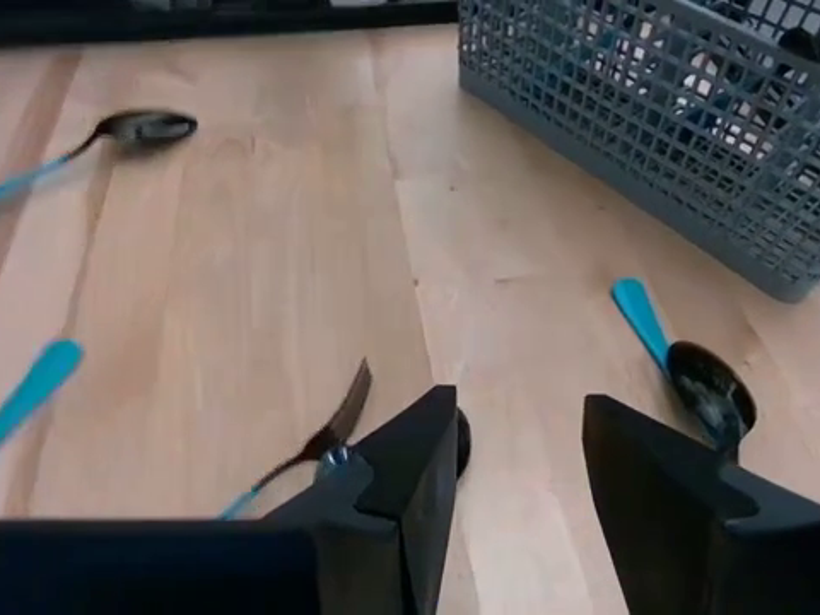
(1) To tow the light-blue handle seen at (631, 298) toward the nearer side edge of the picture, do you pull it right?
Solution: yes
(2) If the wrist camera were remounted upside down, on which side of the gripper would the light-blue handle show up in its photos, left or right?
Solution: left
